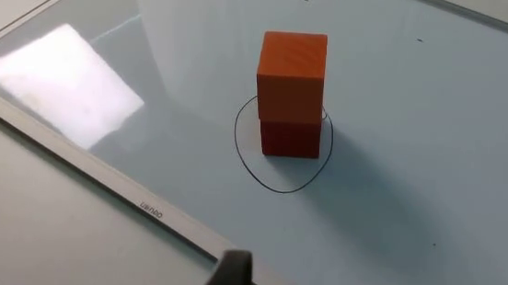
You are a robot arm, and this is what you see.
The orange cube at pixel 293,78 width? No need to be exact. 5 cm
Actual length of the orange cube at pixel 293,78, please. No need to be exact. 7 cm
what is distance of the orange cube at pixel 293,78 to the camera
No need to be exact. 40 cm
